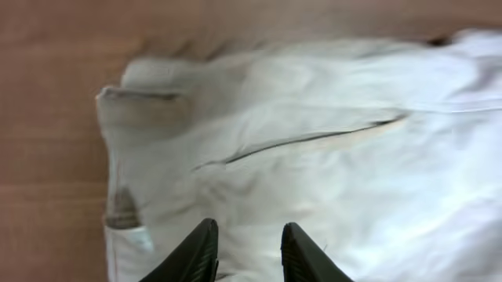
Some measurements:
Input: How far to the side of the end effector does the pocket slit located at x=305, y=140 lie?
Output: Looks like 4.8 cm right.
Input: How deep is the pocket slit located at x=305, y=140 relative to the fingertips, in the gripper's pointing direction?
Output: 13.4 cm more.
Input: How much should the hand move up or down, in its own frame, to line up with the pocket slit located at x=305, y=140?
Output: You'd move 2.7 cm down.
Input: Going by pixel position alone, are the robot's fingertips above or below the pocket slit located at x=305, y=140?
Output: The robot's fingertips appear below the pocket slit located at x=305, y=140 in the 2D image.
